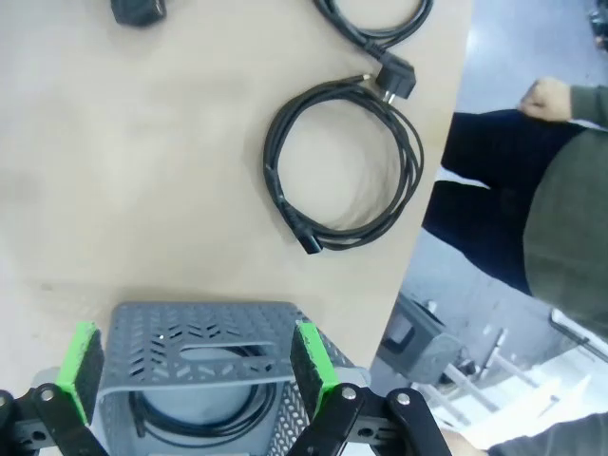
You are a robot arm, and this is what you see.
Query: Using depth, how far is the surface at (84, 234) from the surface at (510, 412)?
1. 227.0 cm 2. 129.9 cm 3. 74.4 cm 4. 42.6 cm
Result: 2
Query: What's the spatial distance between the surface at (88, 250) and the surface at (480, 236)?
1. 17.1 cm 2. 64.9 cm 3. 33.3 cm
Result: 2
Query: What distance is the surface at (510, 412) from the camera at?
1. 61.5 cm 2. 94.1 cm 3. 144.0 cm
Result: 2
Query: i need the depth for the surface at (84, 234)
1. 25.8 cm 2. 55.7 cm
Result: 1
